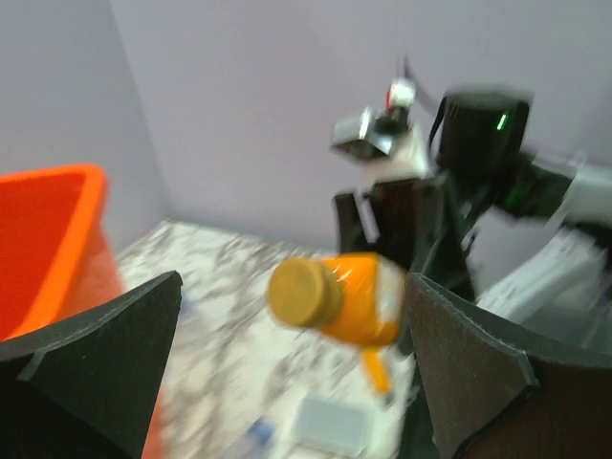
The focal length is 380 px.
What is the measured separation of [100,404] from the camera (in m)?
0.09

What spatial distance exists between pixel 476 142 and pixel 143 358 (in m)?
0.30

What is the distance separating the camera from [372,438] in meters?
0.54

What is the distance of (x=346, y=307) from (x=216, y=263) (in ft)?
2.31

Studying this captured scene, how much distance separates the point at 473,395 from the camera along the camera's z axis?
8.8 cm

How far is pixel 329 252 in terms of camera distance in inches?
35.97

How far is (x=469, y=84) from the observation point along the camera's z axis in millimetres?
620

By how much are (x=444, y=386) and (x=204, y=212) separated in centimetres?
98.9

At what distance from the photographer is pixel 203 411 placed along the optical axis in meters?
0.58

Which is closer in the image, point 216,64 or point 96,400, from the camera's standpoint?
point 96,400

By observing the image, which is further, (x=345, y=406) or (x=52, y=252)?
(x=345, y=406)

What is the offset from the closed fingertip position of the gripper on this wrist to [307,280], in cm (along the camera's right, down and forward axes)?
(0.6, 0.6, 5.4)

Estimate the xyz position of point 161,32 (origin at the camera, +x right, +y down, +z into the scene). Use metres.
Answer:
(-0.310, -0.423, 0.776)

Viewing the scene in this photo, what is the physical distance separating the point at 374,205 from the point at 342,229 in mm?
35

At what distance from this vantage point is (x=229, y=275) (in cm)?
84.2

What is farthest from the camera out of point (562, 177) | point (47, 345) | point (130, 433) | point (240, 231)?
point (240, 231)

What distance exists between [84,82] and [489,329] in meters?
0.91

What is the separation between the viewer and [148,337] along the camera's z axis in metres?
0.12

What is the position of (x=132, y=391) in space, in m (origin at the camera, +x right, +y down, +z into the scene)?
(-0.051, 0.046, 0.108)

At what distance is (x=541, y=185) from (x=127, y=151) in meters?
0.87

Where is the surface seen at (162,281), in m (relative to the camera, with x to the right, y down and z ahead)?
(-0.052, 0.017, 0.132)

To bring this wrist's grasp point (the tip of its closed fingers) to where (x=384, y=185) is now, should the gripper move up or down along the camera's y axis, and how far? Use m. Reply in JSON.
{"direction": "up", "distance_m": 0.059}

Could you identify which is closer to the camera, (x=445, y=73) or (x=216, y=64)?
(x=445, y=73)

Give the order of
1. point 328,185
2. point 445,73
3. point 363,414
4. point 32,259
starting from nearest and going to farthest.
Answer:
point 32,259 < point 363,414 < point 445,73 < point 328,185

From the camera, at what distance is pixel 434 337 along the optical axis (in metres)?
0.12

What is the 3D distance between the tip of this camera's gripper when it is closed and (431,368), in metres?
0.06

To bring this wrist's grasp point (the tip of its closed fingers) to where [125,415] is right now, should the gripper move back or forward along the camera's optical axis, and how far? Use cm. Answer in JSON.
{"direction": "back", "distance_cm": 4.5}
